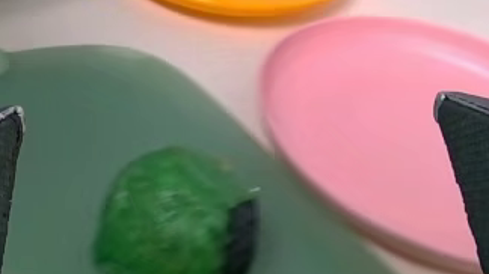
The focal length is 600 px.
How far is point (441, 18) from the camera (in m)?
0.444
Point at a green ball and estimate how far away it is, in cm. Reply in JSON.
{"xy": [180, 220], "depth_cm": 19.1}
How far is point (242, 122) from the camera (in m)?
0.315
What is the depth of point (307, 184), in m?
0.272
